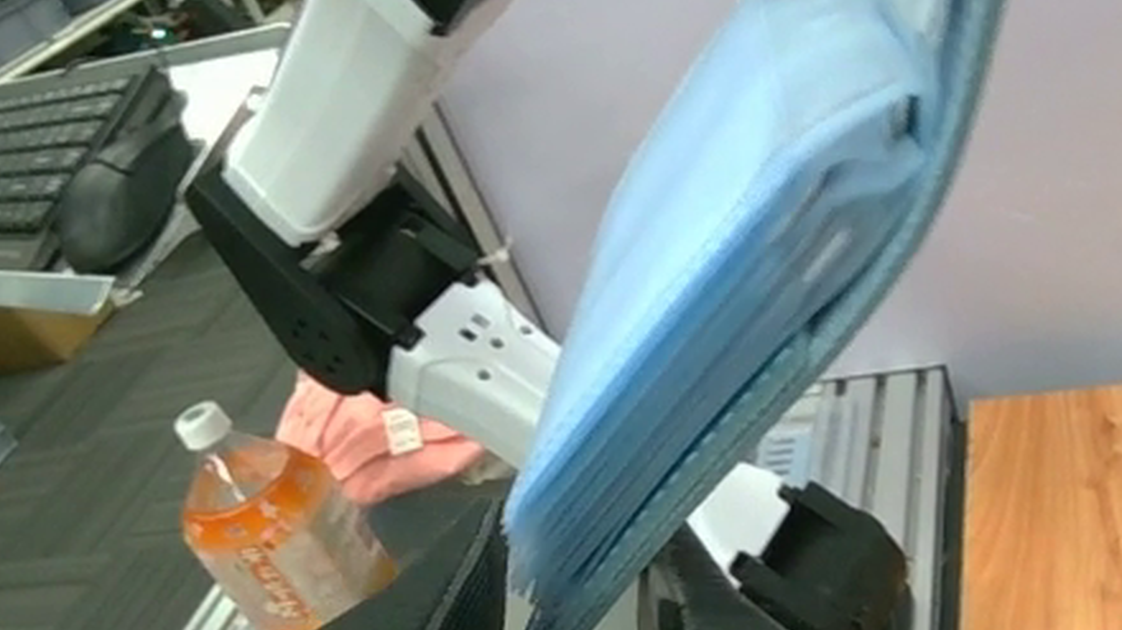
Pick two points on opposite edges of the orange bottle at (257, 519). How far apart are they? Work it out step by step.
True size: about 10.0 cm
Edge pixels: (203, 562), (326, 466)
Apparent size = sqrt((326 - 203)^2 + (562 - 466)^2) = 156 px
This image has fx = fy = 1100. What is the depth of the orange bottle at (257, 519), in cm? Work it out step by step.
Distance = focal length * true size / apparent size = 1100 * 10.0 / 156 = 70.5 cm
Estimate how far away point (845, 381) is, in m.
0.790
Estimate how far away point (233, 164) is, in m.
0.486
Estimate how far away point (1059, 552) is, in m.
0.628
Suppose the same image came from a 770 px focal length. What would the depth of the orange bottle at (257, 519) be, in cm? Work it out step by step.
Distance = focal length * true size / apparent size = 770 * 10.0 / 156 = 49.4 cm
